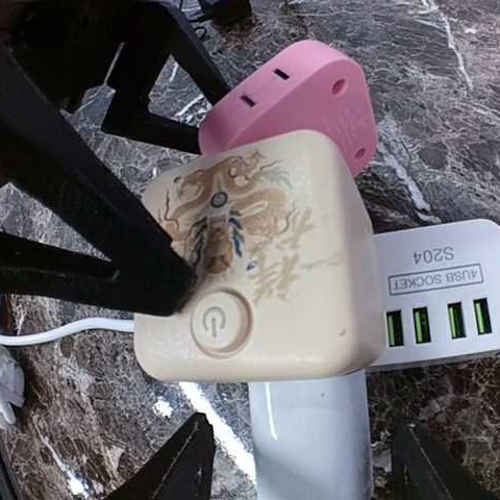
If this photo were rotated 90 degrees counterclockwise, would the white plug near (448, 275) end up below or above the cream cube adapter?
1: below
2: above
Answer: 2
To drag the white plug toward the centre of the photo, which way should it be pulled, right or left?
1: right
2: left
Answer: 2
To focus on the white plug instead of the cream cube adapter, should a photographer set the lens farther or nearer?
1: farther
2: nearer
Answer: 1
